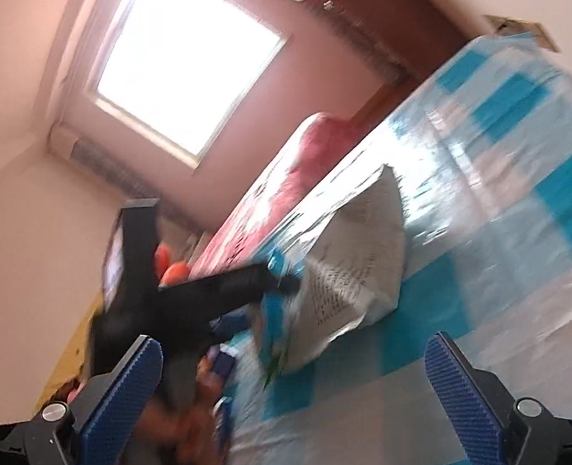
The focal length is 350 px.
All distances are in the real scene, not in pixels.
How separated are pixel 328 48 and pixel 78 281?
9.044 ft

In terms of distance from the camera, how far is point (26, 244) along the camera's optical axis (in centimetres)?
238.8

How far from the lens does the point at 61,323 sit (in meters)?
2.234

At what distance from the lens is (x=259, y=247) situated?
0.502 m

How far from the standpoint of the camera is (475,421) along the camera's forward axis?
2.67 inches

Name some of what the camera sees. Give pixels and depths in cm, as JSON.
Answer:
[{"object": "white bag", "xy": [350, 265], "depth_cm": 20.3}, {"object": "cow packet", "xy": [275, 327], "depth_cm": 23.6}]

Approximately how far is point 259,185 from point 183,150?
1.646 metres

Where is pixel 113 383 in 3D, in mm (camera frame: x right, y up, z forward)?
(-48, -41, 81)

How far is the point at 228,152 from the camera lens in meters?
2.959

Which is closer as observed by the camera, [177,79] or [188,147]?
[177,79]

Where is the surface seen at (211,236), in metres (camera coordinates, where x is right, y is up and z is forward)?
(-0.705, -0.037, 3.222)

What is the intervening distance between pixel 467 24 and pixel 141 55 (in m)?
2.620

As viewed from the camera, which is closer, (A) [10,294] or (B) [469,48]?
(B) [469,48]

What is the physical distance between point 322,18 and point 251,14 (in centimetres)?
54.3

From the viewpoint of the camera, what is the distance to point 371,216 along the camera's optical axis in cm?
21.0

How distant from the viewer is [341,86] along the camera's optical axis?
247.1 centimetres

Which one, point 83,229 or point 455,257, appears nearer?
point 455,257

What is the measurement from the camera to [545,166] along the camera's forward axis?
0.458 ft
